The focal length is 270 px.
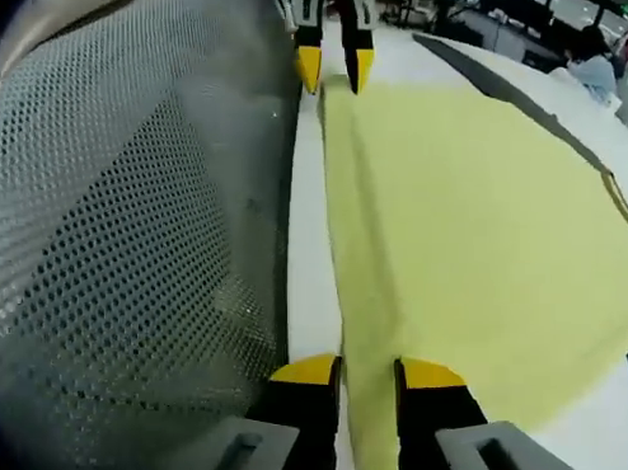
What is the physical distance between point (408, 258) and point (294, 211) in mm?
79

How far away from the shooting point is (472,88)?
0.298m

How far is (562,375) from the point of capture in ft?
0.323

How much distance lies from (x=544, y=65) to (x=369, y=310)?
246.6cm

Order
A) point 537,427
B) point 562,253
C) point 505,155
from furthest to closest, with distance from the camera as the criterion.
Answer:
1. point 505,155
2. point 562,253
3. point 537,427

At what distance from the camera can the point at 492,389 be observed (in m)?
0.104

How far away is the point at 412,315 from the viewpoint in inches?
5.25

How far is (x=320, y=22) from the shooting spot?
0.200 metres

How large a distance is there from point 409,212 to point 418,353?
0.303 feet

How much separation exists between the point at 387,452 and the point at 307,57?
0.957 feet

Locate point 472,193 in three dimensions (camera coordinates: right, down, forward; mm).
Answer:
(121, -33, 180)

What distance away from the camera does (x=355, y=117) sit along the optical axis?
0.235 metres

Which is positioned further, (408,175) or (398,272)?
(408,175)

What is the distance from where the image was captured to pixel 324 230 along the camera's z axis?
168 mm

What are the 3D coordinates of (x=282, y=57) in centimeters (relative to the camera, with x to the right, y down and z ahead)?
(-4.4, -20.1, 26.0)

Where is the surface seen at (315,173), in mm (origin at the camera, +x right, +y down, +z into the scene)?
(1, -45, 196)

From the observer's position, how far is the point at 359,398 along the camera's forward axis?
4.40 inches

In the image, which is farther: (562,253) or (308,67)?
(308,67)

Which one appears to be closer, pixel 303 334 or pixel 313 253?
pixel 303 334

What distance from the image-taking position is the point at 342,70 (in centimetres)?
30.3

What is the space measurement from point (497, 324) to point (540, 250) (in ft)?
0.264

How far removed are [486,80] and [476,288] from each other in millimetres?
393

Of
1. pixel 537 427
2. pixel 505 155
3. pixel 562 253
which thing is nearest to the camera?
pixel 537 427
